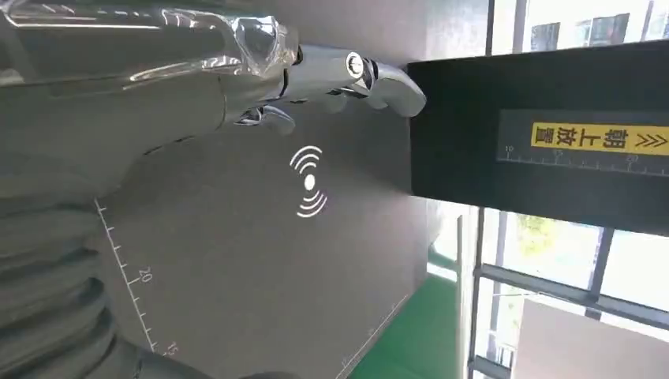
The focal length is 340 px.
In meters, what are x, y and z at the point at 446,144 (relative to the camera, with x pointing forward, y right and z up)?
(0.344, 0.109, 0.048)

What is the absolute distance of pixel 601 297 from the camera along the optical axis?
2010 mm

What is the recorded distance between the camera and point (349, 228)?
314 millimetres

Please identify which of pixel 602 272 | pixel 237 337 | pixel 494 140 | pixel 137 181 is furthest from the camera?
pixel 602 272

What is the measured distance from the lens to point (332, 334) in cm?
31.3

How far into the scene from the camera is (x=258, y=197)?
0.22m

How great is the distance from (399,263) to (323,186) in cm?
18.0

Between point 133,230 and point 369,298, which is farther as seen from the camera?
point 369,298

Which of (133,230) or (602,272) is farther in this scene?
(602,272)

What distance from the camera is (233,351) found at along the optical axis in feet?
0.72

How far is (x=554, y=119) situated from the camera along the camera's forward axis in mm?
279

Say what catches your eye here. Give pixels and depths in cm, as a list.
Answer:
- black post (543, 134): 28.6 cm

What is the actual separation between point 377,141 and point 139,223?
0.23 m

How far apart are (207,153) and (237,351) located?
13.2 centimetres

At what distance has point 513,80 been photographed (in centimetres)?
29.0

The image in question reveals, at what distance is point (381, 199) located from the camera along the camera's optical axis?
351 mm

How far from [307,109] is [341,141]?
0.159ft

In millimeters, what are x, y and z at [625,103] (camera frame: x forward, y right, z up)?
(247, 211, 65)
